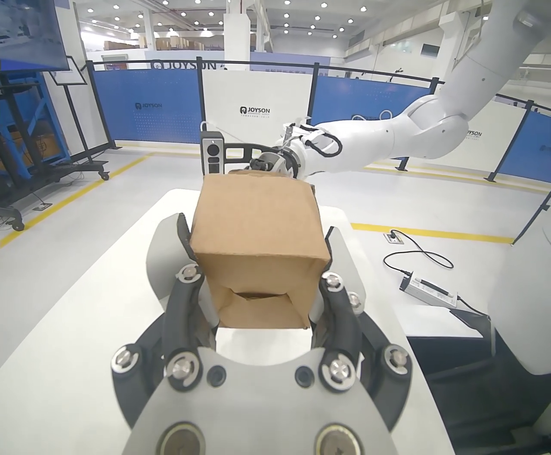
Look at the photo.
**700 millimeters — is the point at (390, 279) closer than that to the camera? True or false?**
False.

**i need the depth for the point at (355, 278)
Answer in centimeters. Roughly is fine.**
9 centimeters.

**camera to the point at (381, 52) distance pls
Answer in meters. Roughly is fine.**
4.21 meters.

